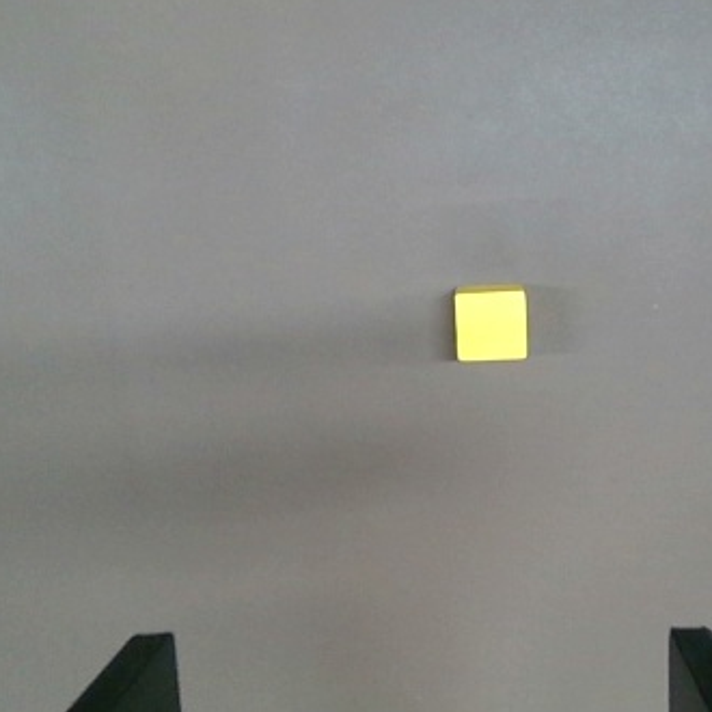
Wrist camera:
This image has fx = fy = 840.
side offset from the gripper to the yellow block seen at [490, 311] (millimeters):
right 23
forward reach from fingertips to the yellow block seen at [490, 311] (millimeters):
447
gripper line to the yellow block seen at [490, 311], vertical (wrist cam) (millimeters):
up 30
